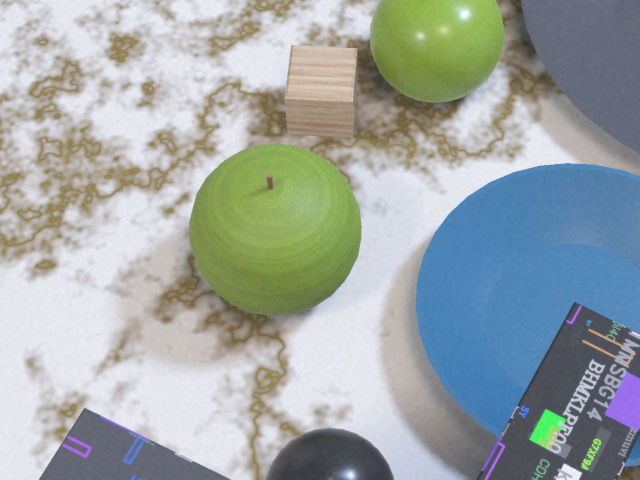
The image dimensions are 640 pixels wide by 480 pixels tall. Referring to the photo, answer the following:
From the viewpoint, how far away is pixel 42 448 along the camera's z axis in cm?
54.7

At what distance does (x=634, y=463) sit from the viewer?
0.512 metres

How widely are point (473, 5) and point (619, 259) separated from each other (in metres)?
0.146

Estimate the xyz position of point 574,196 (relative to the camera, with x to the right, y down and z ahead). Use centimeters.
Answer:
(12.7, -2.2, 58.9)

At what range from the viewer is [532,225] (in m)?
0.589

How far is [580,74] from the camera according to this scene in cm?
62.7

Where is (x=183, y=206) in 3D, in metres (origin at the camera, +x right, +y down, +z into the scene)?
(-0.071, -0.017, 0.610)

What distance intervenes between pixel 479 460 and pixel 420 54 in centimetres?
20.2

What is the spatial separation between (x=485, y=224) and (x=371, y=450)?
14.3cm

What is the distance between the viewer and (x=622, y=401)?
1.184 ft

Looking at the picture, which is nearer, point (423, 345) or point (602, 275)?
point (423, 345)

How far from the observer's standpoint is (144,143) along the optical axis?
2.069 feet

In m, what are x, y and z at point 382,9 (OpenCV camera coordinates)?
(0.032, -0.118, 0.604)

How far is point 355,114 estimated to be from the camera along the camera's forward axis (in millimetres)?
636

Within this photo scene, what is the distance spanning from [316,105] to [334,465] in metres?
0.203

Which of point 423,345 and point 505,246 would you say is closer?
point 423,345

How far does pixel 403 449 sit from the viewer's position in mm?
543

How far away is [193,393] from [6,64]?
0.230 m

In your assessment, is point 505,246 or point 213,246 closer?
point 213,246

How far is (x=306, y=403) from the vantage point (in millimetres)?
555

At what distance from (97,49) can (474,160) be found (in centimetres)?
22.1
